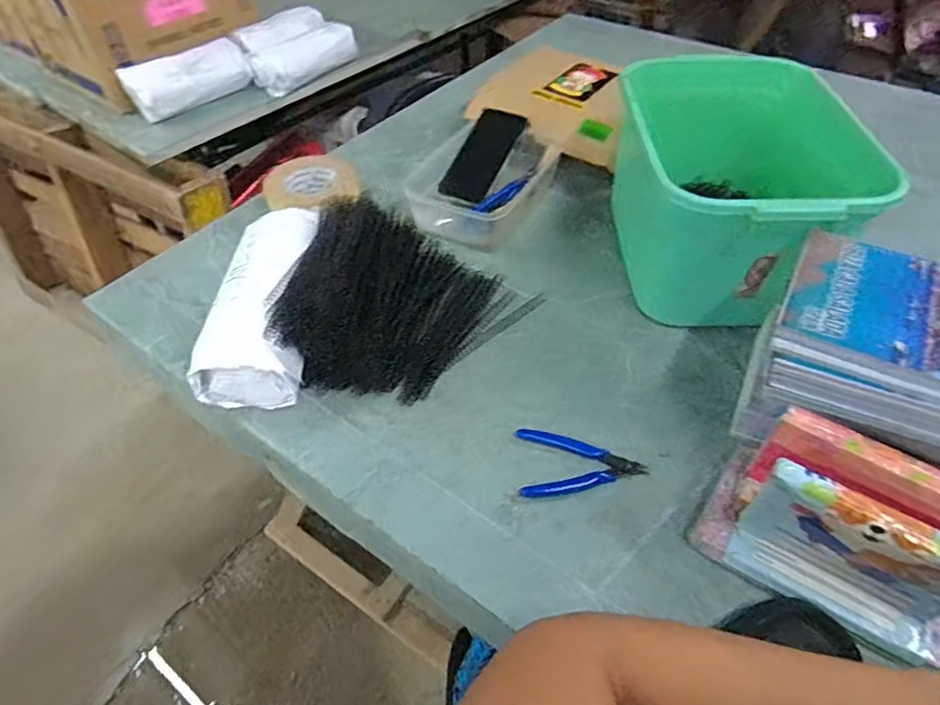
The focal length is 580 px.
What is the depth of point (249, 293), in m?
0.606
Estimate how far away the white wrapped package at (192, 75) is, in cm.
125.2
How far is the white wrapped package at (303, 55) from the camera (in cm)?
134.2
